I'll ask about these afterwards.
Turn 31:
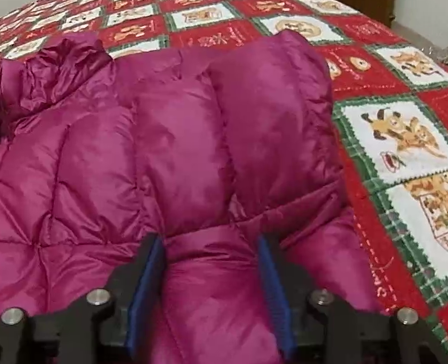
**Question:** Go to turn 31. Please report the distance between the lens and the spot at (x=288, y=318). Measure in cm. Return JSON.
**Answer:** {"result_cm": 7.2}

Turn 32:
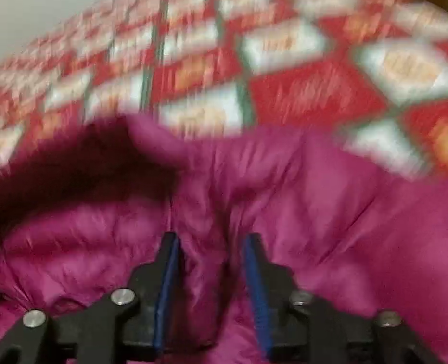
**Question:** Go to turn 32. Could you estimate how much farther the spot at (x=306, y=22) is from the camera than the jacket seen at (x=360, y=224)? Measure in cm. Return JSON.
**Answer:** {"result_cm": 17.3}

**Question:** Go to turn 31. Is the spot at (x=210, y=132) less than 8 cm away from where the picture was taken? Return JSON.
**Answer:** {"result": false}

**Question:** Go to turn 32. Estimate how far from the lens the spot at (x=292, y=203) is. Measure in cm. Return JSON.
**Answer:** {"result_cm": 12.0}

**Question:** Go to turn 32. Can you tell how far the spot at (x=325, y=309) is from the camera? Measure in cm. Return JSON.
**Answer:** {"result_cm": 7.3}

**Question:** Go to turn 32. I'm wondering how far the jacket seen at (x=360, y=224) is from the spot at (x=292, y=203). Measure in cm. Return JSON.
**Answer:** {"result_cm": 3.0}

